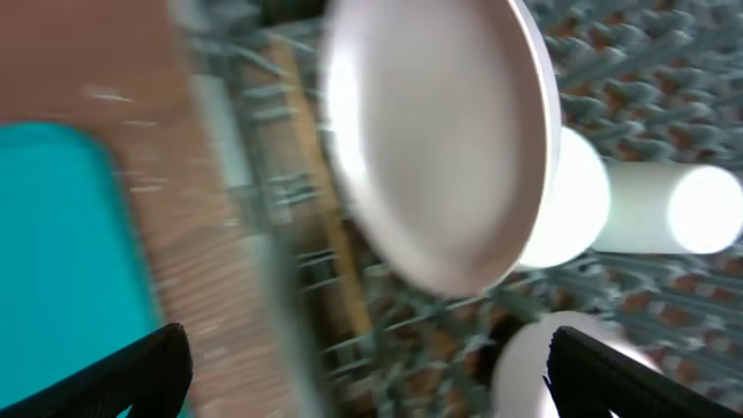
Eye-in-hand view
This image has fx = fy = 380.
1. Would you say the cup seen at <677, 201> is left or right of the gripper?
Right
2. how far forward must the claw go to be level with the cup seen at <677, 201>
Roughly 5.8 inches
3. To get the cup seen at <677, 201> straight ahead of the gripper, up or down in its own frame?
Down
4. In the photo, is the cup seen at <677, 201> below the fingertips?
No
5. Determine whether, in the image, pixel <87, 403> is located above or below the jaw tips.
Below
